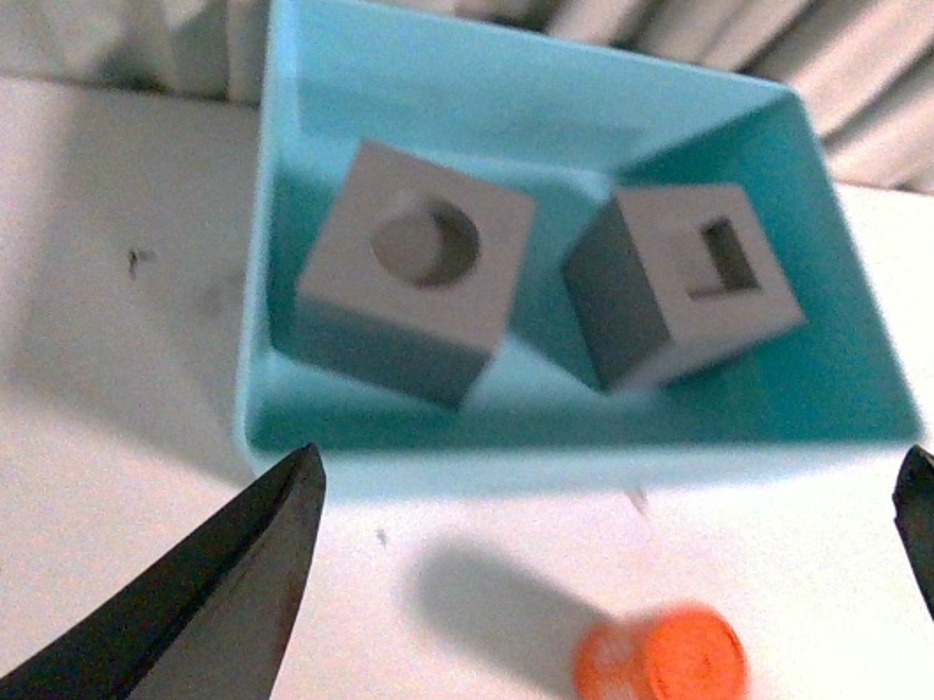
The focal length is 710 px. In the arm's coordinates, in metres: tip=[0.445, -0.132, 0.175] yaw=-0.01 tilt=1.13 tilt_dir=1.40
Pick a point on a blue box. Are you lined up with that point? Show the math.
Blue box: pixel (561, 120)
Spot straight below the gripper: (340, 658)
Offset right in the image ≈ 0.079 m
Offset up in the image ≈ 0.304 m
Image right, in the arm's axes = (cos(yaw), sin(yaw)) = (cos(-0.01), sin(-0.01)) = (1.000, -0.010)
Image up, in the arm's axes = (-sin(yaw), cos(yaw)) = (0.010, 1.000)
Move = offset right · image right + offset up · image up = 0.079 · (1.000, -0.010) + 0.304 · (0.010, 1.000) = (0.082, 0.303) m
New position = tip + move = (0.445, -0.132) + (0.082, 0.303) = (0.527, 0.171) m
Length of the move = √(0.082² + 0.303²) = 0.314 m
Lined up (within 0.02 m)? 0.314 ≥ 0.02, so no
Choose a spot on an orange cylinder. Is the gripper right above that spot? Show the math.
Orange cylinder: pixel (670, 665)
Spot straight below the gripper: (340, 658)
Offset right in the image ≈ 0.117 m
Offset up in the image ≈ -0.005 m
Image right, in the arm's axes = (cos(yaw), sin(yaw)) = (cos(-0.01), sin(-0.01)) = (1.000, -0.010)
Image up, in the arm's axes = (-sin(yaw), cos(yaw)) = (0.010, 1.000)
Move = offset right · image right + offset up · image up = 0.117 · (1.000, -0.010) + (-0.005) · (0.010, 1.000) = (0.117, -0.006) m
New position = tip + move = (0.445, -0.132) + (0.117, -0.006) = (0.562, -0.138) m
Length of the move = √(0.117² + (-0.006)²) = 0.117 m
Lined up (within 0.02 m)? 0.117 ≥ 0.02, so no
